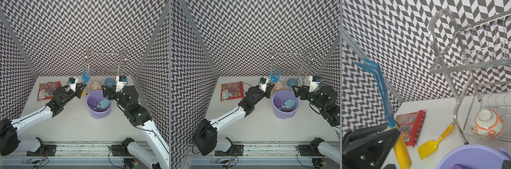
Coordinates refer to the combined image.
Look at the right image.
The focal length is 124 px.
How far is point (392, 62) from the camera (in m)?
0.730
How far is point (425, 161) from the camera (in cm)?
52.6
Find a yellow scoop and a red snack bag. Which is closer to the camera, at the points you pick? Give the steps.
Yellow scoop: pixel (430, 145), depth ≈ 55.4 cm
Red snack bag: pixel (414, 127), depth ≈ 65.0 cm
Comparison: 55.4 < 65.0
Closer to the camera: yellow scoop
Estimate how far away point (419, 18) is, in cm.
50.6
